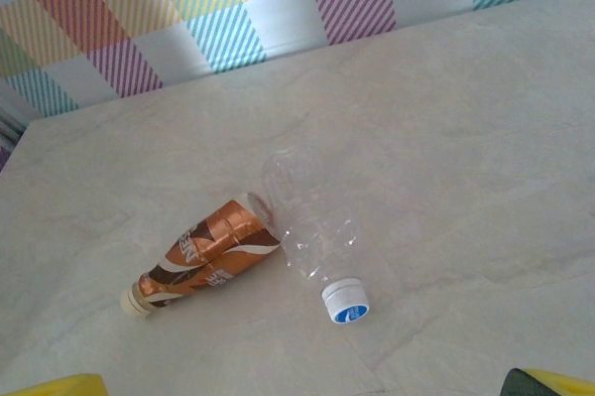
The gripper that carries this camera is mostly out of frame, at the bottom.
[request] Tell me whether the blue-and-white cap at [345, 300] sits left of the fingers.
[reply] Nope
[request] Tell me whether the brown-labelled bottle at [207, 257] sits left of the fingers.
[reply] Yep
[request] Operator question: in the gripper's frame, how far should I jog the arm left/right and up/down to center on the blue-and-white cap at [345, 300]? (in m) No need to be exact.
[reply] It's 0.03 metres right and 0.09 metres down.
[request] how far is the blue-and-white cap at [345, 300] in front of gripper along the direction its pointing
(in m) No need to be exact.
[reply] Still 0.17 metres.
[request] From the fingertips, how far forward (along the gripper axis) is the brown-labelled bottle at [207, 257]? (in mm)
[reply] Approx. 230 millimetres.
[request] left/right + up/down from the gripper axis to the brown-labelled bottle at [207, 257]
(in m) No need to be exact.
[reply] Go 0.08 metres left and 0.09 metres down.
